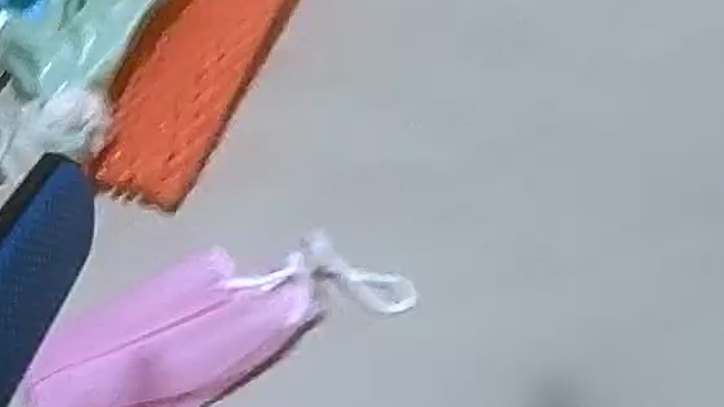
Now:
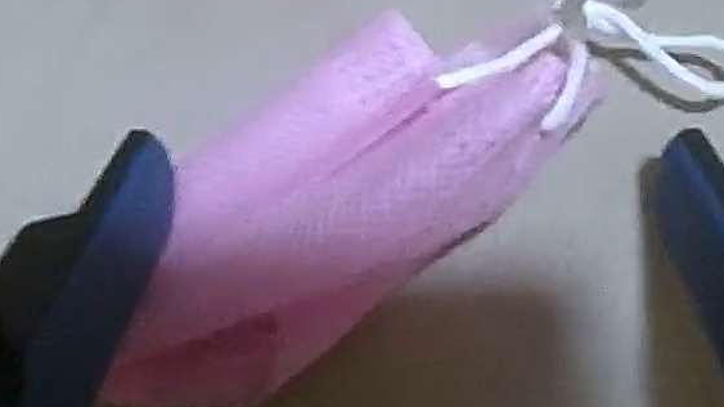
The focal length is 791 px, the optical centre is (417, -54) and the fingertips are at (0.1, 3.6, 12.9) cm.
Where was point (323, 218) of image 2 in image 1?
[165, 364]
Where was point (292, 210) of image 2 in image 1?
[146, 348]
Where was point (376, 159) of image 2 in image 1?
[194, 335]
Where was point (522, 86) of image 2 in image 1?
[278, 298]
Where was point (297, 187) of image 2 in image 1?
[149, 334]
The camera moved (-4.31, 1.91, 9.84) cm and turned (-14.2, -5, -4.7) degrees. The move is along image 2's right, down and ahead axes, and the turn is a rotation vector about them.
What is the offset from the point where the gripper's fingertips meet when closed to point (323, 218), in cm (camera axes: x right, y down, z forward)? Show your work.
In image 1: (165, 364)
Lens distortion: too large to triangulate
Estimated depth ≈ 11.2 cm
Right of the camera ≈ -1.4 cm
Down from the camera ≈ 4.0 cm
Offset = (right, down, depth) - fingertips = (-1.4, 4.0, 11.2) - (0.1, 3.6, 12.9) = (-1.5, 0.4, -1.7) cm
Is that point where the fingertips would close? yes
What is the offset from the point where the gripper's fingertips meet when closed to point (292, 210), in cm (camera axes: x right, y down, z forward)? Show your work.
In image 1: (146, 348)
Lens distortion: too large to triangulate
Estimated depth ≈ 11.3 cm
Right of the camera ≈ -1.9 cm
Down from the camera ≈ 4.0 cm
Offset = (right, down, depth) - fingertips = (-1.9, 4.0, 11.3) - (0.1, 3.6, 12.9) = (-2.0, 0.4, -1.6) cm
Is that point where the fingertips would close? yes
